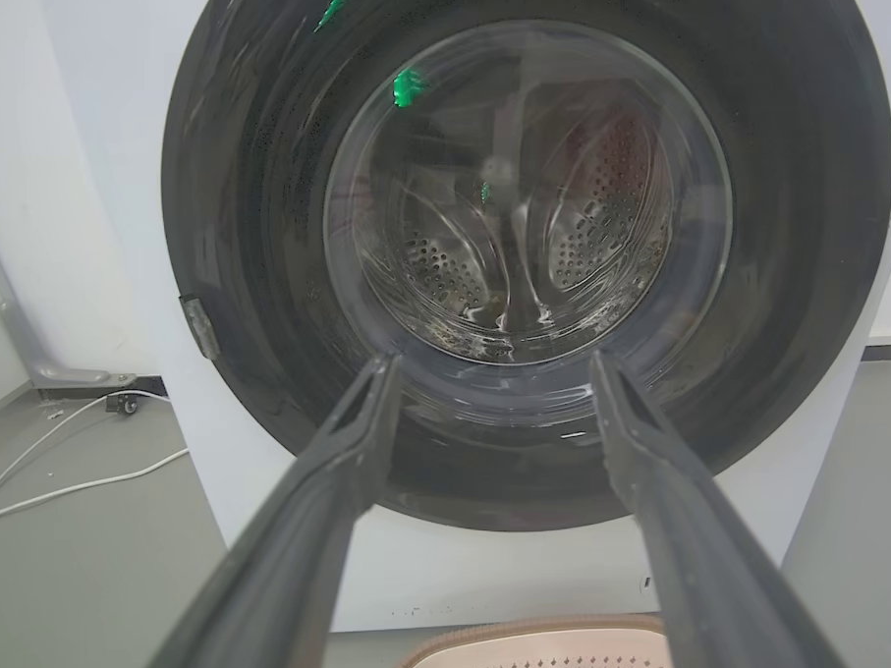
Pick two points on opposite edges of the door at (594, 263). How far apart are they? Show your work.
Real size ≈ 49.2 cm
Endpoints: (171, 263), (878, 263)
Apparent size = 878 - 171 = 707 px
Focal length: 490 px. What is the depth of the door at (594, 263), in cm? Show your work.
Depth = focal length * real size / apparent size = 490 * 49.2 / 707 = 34.1 cm
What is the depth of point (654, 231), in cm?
40.6
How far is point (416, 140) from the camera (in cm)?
35.8
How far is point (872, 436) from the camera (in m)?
0.91
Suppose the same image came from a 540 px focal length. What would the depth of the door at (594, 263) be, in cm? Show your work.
Depth = focal length * real size / apparent size = 540 * 49.2 / 707 = 37.6 cm
